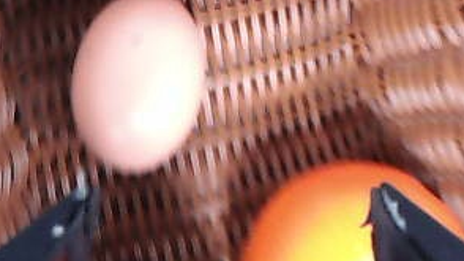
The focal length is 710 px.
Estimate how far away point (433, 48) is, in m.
0.247
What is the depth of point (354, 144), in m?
0.276
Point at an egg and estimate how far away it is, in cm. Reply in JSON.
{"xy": [141, 59], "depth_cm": 22.6}
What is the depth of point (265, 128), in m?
0.271
